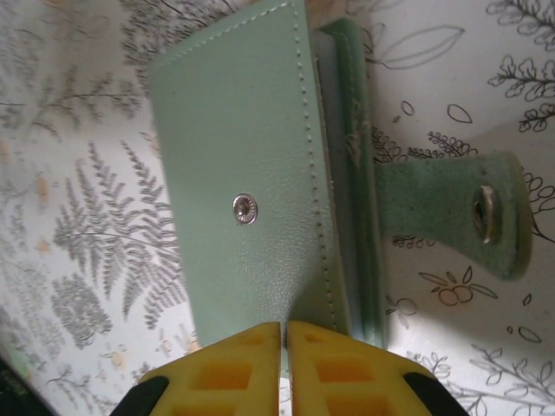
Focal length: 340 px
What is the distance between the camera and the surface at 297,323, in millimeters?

It's roughly 87 millimeters from the lens.

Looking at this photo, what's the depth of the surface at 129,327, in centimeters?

It's roughly 19.4 centimeters from the lens.

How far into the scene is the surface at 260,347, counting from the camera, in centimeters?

It's roughly 7.5 centimeters from the lens.

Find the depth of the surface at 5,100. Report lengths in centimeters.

The surface at 5,100 sits about 22.8 centimeters away.

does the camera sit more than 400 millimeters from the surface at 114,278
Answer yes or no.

no

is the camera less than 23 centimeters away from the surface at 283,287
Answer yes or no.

yes

